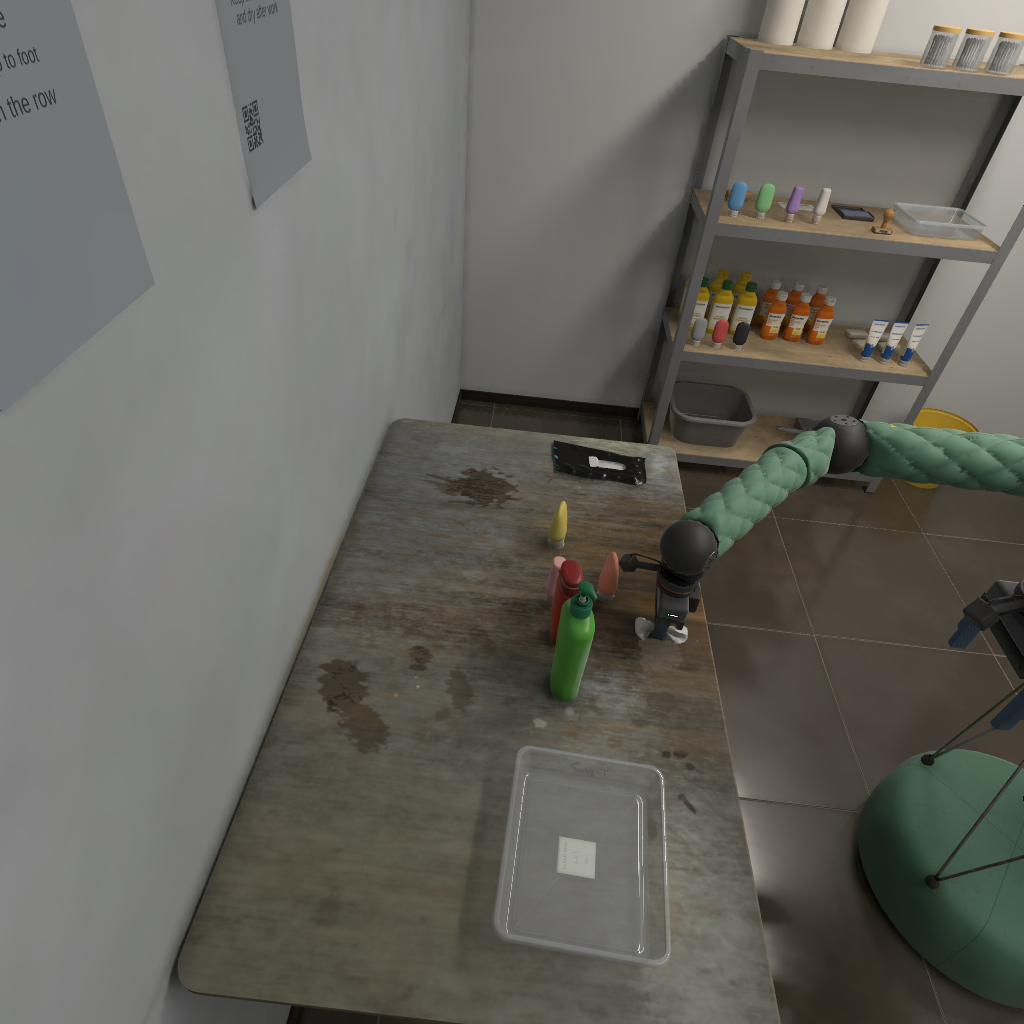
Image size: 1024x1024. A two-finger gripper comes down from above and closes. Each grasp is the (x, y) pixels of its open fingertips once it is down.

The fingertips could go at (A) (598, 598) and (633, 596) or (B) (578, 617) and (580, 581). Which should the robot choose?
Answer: B

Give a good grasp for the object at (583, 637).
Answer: [[561, 599], [607, 606]]

